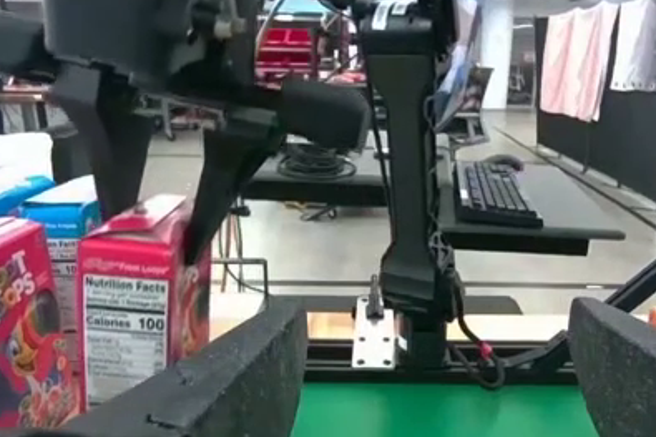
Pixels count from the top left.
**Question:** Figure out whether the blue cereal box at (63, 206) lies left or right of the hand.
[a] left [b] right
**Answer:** a

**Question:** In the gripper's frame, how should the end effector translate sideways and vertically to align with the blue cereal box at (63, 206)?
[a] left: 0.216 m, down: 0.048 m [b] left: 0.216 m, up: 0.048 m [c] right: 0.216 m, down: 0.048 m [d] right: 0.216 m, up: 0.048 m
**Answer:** a

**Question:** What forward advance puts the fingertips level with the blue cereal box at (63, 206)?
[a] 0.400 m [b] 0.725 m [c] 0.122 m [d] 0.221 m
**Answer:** d

